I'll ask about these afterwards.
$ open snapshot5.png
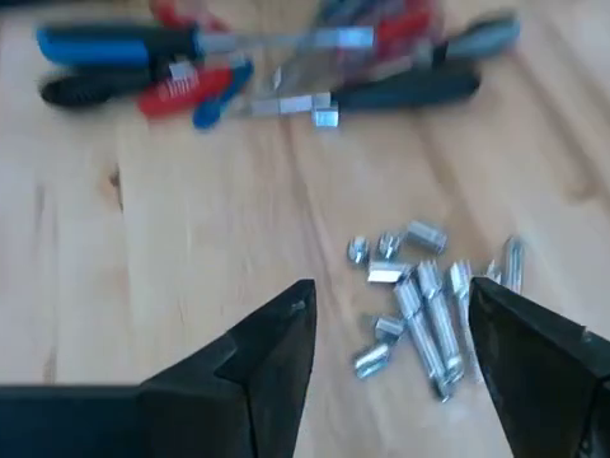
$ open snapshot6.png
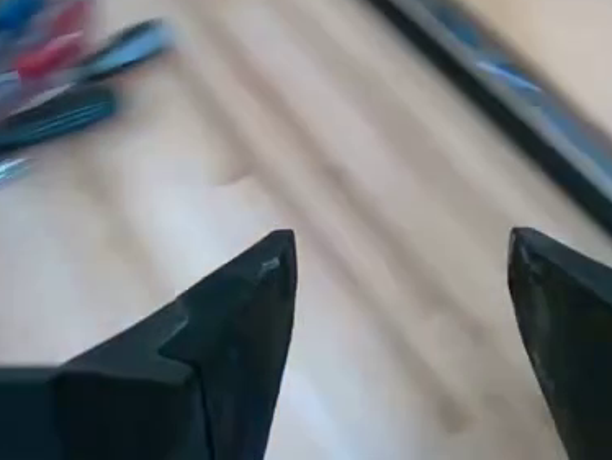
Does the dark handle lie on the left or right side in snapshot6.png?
Left
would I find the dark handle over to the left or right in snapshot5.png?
Right
